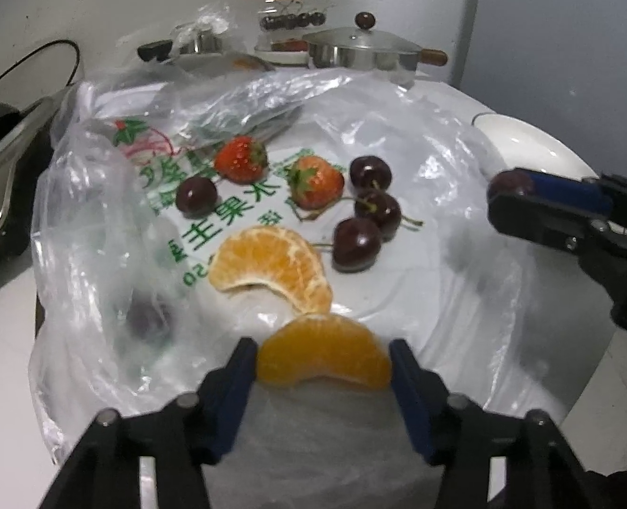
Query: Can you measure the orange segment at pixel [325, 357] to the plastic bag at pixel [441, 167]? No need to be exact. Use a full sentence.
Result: In the real scene, the orange segment at pixel [325, 357] and the plastic bag at pixel [441, 167] are separated by 15 centimetres, point to point.
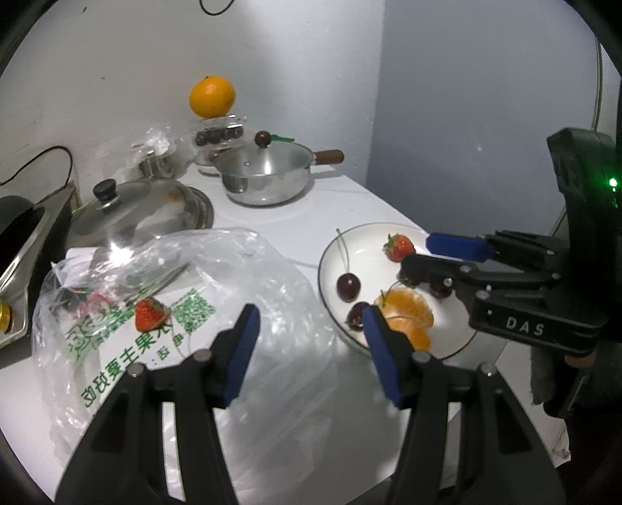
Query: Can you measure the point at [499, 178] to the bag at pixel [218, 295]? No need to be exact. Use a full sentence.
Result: In the real scene, the point at [499, 178] and the bag at pixel [218, 295] are separated by 49 centimetres, point to point.
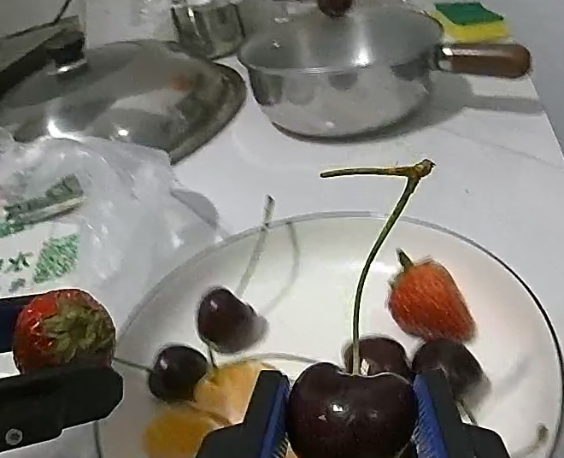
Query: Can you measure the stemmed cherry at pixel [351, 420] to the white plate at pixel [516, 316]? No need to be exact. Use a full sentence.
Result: In the real scene, the stemmed cherry at pixel [351, 420] and the white plate at pixel [516, 316] are separated by 13 centimetres, point to point.
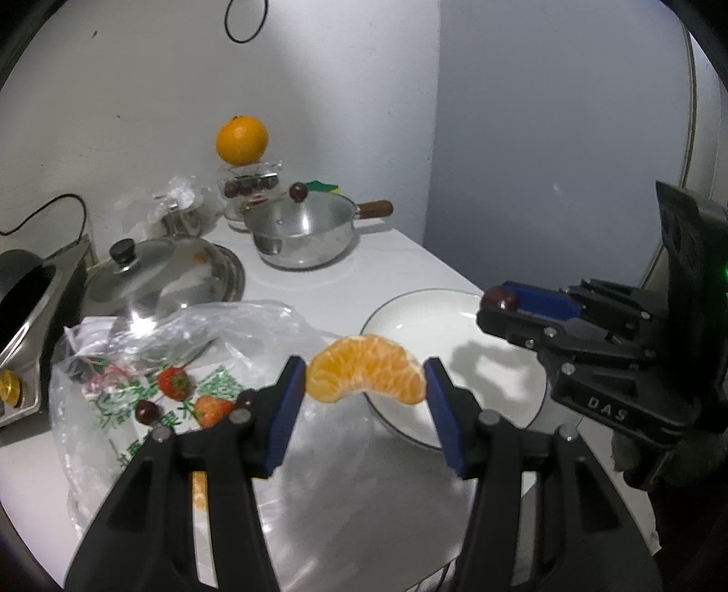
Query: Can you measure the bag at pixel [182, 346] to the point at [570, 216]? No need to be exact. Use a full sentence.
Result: In the real scene, the bag at pixel [182, 346] and the point at [570, 216] are separated by 54 centimetres, point to point.
